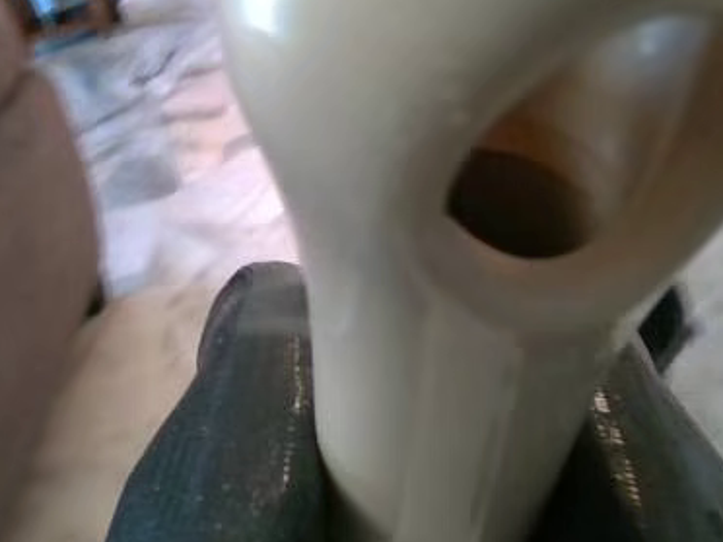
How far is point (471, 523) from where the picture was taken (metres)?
Depth: 0.064 metres.
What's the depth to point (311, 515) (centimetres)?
Point (311, 515) sits about 6.1 centimetres away.
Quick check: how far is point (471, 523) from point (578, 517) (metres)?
About 0.008 metres, straight-line.
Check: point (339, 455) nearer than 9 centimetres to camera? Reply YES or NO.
YES.
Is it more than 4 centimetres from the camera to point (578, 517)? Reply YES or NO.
YES.
